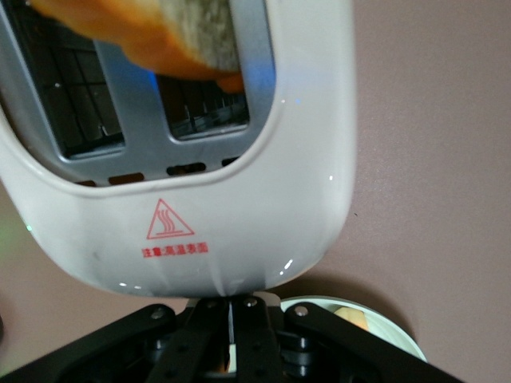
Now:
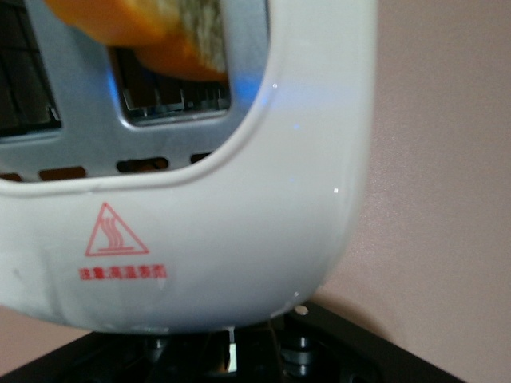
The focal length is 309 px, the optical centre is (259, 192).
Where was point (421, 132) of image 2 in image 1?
[418, 120]
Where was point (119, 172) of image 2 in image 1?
[169, 175]
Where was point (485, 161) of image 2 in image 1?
[480, 143]
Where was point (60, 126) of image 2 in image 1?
[122, 143]
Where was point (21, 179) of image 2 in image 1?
[96, 184]
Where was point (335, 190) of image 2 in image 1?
[330, 178]
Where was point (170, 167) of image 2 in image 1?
[207, 170]
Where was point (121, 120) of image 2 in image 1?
[169, 136]
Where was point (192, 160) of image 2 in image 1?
[223, 164]
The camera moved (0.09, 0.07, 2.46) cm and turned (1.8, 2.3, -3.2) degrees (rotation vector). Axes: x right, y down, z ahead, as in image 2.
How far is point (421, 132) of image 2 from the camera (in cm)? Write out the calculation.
In image 1: (418, 120)
Lens distortion: small
Corrected for the turn = (418, 120) rotated by (-1.8, -2.3, 3.2) degrees = (405, 140)
Shift in x = 405 - 421 = -16 px
Pixels from centre = 405 - 259 = 146 px
Depth = (focal length · move right - pixels from centre · move ahead) / shift = (309 · 0.09 - 146 · 2.46) / (-16) = (27.81 - 359.16) / (-16) = -331.35 / (-16) = 20.7 cm
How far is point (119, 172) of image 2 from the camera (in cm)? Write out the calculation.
In image 1: (169, 175)
Lens distortion: small
Corrected for the turn = (169, 175) rotated by (-1.8, -2.3, 3.2) degrees = (156, 179)
Shift in x = 156 - 119 = 37 px
Pixels from centre = 156 - 259 = -103 px
Depth = (focal length · move right - pixels from centre · move ahead) / shift = (309 · 0.09 - (-103) · 2.46) / 37 = (27.81 - (-253.38)) / 37 = 281.19 / 37 = 7.6 cm
